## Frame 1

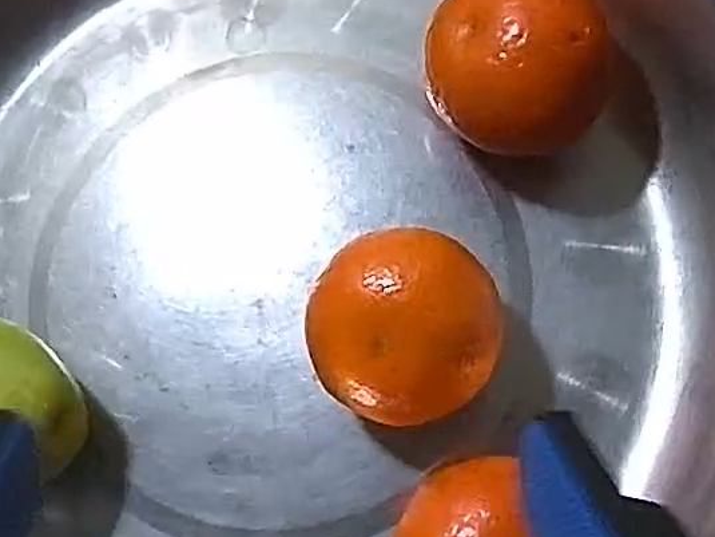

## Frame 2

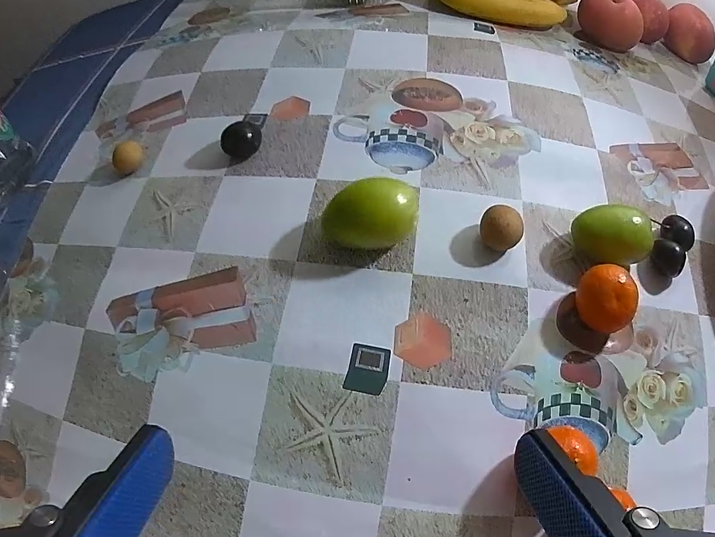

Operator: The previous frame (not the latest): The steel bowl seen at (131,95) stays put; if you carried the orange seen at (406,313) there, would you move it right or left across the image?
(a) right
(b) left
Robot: b
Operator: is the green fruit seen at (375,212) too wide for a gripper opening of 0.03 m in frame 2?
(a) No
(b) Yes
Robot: b
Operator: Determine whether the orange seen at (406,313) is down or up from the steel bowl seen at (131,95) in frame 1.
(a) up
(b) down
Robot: b
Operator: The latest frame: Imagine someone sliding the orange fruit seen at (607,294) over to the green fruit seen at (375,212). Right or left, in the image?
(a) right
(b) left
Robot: b
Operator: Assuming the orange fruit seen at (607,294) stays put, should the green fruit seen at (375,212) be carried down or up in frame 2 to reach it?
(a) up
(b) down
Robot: b
